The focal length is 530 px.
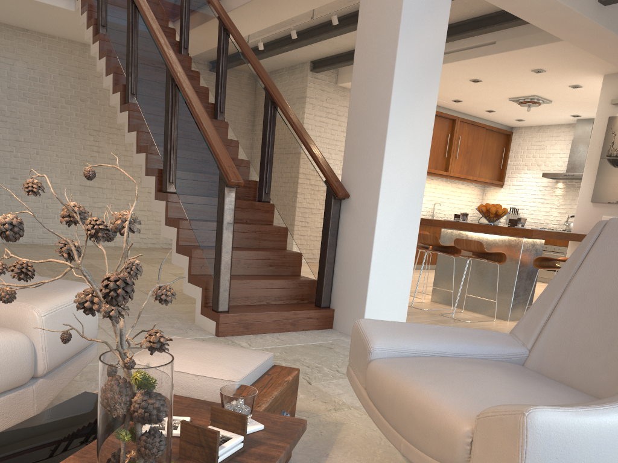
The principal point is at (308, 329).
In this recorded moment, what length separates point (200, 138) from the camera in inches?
147

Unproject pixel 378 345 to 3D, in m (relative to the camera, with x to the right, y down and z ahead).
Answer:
(0.25, 0.06, 1.92)

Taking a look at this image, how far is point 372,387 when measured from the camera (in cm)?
184

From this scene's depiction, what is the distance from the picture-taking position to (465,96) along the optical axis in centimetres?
815

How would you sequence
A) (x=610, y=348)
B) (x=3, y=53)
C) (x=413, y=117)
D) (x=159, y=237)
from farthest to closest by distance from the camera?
(x=159, y=237)
(x=3, y=53)
(x=413, y=117)
(x=610, y=348)

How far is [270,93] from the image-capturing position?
4.52 meters

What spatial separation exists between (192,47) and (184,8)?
479 mm

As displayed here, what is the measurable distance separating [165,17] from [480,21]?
3.69 metres

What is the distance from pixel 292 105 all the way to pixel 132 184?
9.22 feet

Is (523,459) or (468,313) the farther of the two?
(468,313)

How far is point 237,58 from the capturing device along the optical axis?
16.5ft

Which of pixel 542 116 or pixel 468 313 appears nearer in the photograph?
pixel 468 313

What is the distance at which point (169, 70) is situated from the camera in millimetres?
4023

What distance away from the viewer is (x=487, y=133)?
10.0 meters

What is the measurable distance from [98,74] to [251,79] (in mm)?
4064

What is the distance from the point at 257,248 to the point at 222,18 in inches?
97.6

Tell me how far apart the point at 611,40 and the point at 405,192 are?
3.07 meters

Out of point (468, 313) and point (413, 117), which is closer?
point (413, 117)

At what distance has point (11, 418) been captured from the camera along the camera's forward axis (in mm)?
1870

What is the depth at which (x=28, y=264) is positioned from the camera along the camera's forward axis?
0.93 meters

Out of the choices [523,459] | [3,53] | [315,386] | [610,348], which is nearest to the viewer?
[523,459]

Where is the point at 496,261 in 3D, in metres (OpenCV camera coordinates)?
(1.82, -0.66, 5.10)

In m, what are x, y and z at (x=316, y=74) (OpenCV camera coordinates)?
(0.11, -3.88, 8.00)
